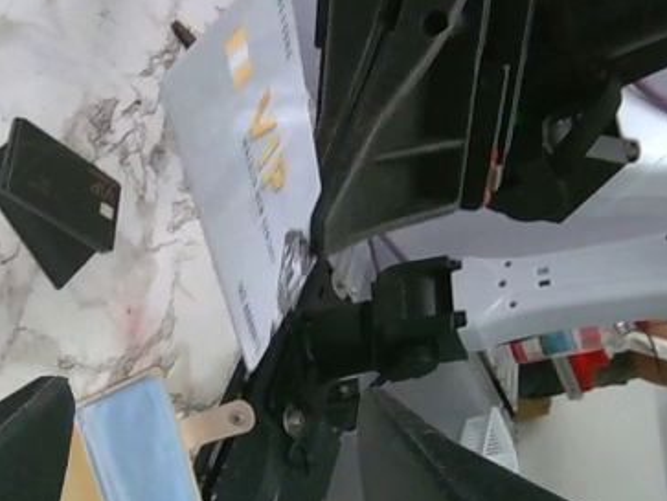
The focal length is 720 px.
From the viewpoint of this photo, the black card at (52, 195) is 425 millimeters away.
From the viewpoint of this photo, the card holder at (138, 472) is 416 millimeters away.
From the viewpoint of this photo, the pale blue-silver credit card at (252, 167) is 162 millimeters away.
